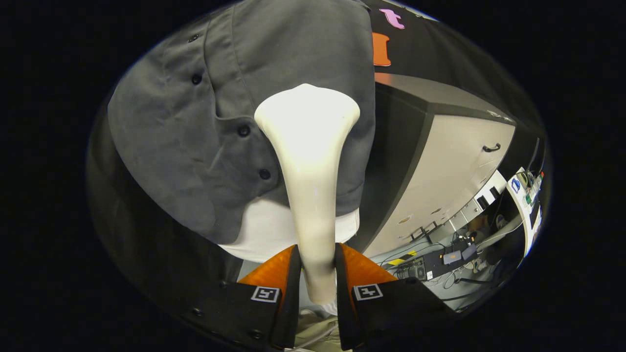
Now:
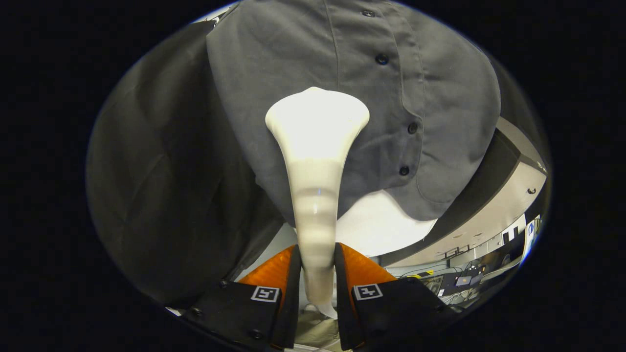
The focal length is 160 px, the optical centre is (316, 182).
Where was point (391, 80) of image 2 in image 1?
[206, 96]
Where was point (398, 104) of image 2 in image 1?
[219, 115]
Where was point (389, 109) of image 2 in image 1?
[214, 124]
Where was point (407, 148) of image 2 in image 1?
[250, 153]
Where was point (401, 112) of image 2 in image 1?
[225, 121]
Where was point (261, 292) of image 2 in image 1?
on the gripper
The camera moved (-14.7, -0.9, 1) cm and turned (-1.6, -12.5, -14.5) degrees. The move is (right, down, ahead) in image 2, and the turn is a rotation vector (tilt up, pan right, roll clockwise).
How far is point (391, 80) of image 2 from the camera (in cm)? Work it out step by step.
In image 1: (206, 96)
Lens distortion: too large to triangulate
Estimated depth ~ 13.0 cm
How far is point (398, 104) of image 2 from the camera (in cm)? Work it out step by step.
In image 1: (219, 115)
Lens distortion: too large to triangulate
Estimated depth ~ 14.9 cm
